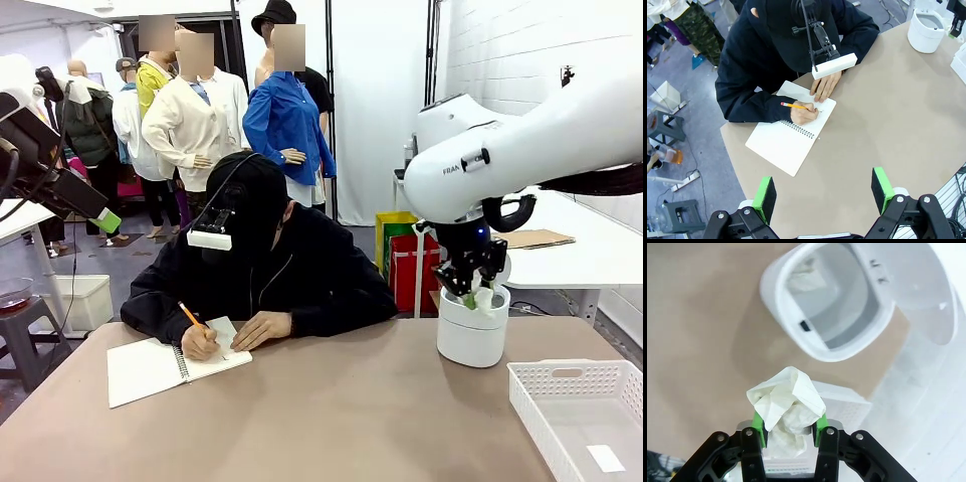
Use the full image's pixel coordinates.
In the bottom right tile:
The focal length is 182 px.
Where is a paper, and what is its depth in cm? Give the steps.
Position in the image: (785, 398)
Edges: (763, 421), (823, 401)
Apparent size = sqrt((823 - 763)**2 + (421 - 401)**2) = 63 px
Real size ~ 4.2 cm
Depth = focal length * real size / apparent size = 182 * 4.2 / 63 = 12.1 cm
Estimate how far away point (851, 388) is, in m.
0.43
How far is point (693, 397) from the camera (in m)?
0.29
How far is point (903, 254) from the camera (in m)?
0.11
